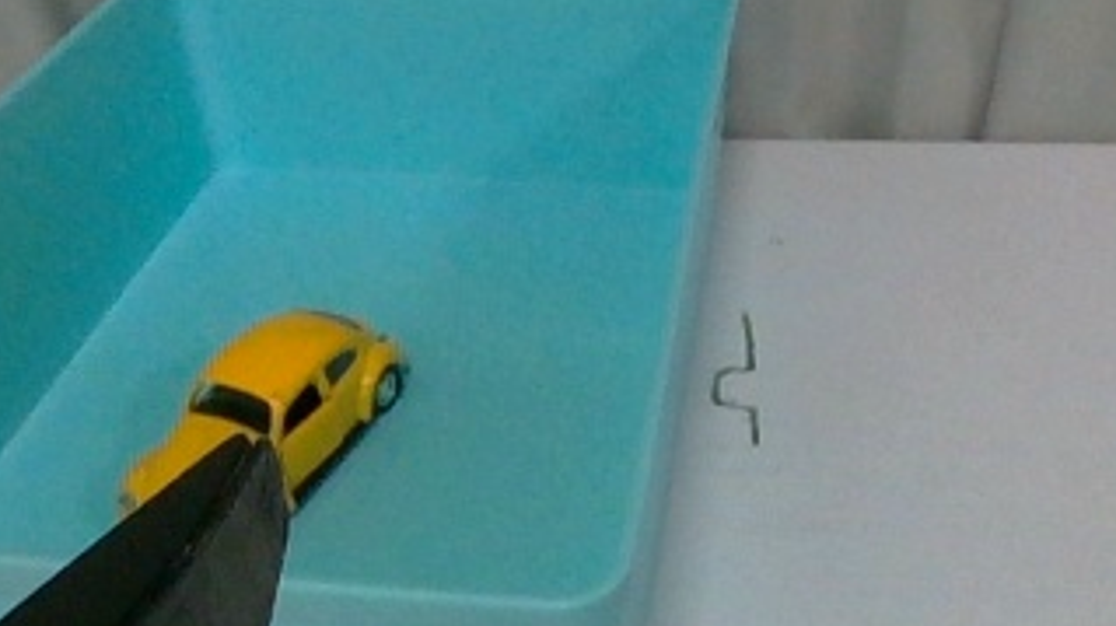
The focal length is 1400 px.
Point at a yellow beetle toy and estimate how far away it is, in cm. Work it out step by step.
Pixel: (274, 396)
Endpoints: (203, 371), (312, 480)
Span in the image = sqrt((312 - 203)**2 + (480 - 371)**2) = 154 px
Physical span ~ 4.7 cm
Depth = focal length * physical span / span in the image = 1400 * 4.7 / 154 = 42.7 cm
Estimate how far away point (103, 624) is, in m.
0.078
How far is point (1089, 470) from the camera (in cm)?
46.1
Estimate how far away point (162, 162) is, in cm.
54.5
